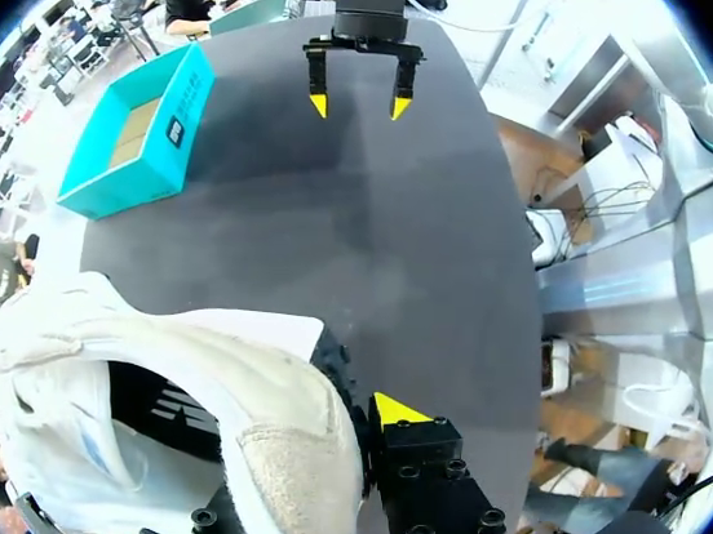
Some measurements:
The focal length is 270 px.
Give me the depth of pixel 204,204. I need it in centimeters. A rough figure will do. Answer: 43 cm.
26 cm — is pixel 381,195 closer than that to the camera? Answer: No.
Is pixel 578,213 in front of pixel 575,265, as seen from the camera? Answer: No.
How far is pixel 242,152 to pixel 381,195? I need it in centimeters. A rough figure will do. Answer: 28 cm.
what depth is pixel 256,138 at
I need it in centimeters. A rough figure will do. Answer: 46 cm.
